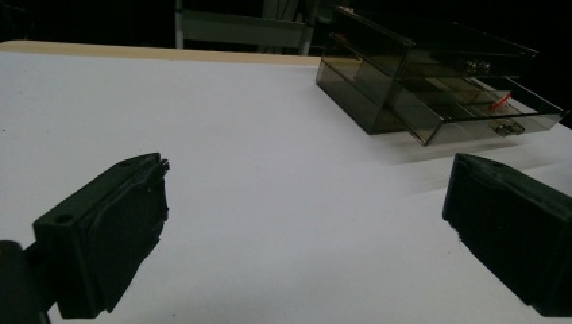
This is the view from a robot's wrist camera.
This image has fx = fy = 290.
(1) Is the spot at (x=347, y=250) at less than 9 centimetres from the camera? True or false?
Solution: false
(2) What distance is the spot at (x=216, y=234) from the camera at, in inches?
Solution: Looks like 7.6 inches.
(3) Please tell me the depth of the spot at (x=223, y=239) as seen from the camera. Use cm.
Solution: Roughly 19.1 centimetres from the viewpoint.
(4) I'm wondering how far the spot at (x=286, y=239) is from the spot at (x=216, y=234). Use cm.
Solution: Roughly 4.7 centimetres.
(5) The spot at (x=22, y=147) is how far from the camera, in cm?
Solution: The depth is 21.6 centimetres.
